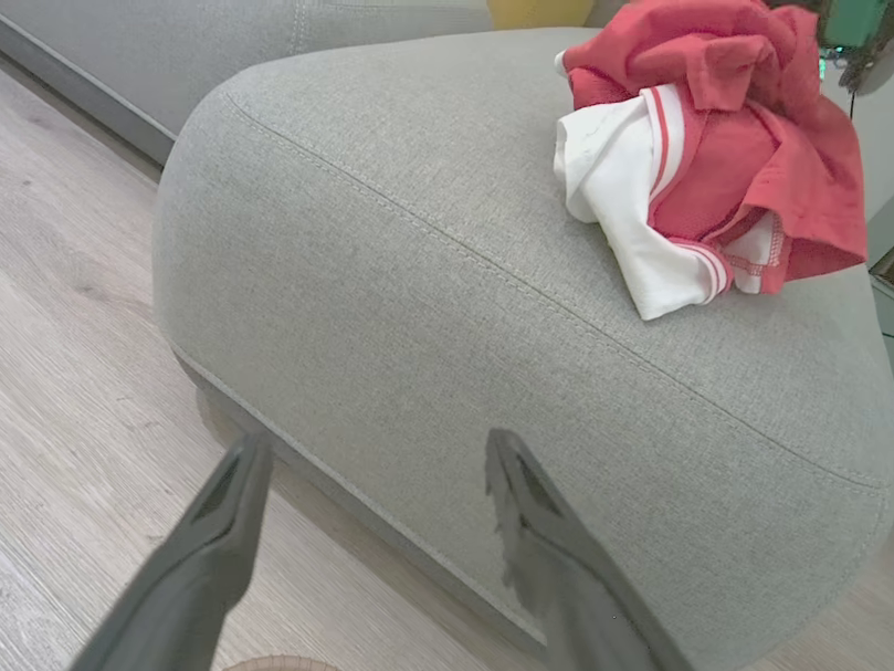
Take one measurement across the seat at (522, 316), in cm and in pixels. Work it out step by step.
Real size ~ 51.9 cm
Opposite edges: (240, 74), (840, 589)
Apparent size = sqrt((840 - 240)**2 + (589 - 74)**2) = 791 px
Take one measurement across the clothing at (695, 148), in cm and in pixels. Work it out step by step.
Real size ~ 15.6 cm
Opposite edges: (558, 177), (846, 117)
Apparent size = sqrt((846 - 558)**2 + (177 - 117)**2) = 294 px
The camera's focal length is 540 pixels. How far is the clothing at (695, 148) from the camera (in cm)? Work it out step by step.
Distance from the camera = focal length * real size / apparent size = 540 * 15.6 / 294 = 28.7 cm
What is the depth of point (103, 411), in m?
0.554
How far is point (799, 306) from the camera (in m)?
0.341
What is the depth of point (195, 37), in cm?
65.9
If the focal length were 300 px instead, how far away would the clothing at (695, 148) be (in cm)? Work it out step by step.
Distance from the camera = focal length * real size / apparent size = 300 * 15.6 / 294 = 15.9 cm
